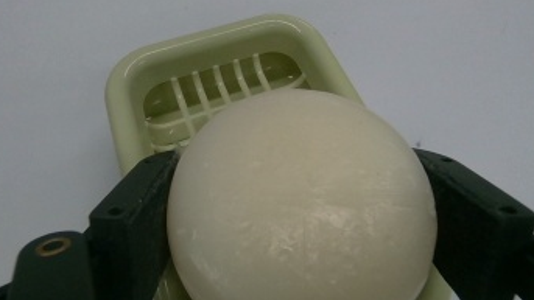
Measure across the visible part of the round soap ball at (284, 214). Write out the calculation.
Physical size: about 6.1 cm
Opposite edges: (168, 214), (435, 214)
Size in the image = 435 - 168 = 267 px
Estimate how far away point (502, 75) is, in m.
0.166
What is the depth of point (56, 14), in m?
0.174
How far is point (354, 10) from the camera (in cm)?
18.0
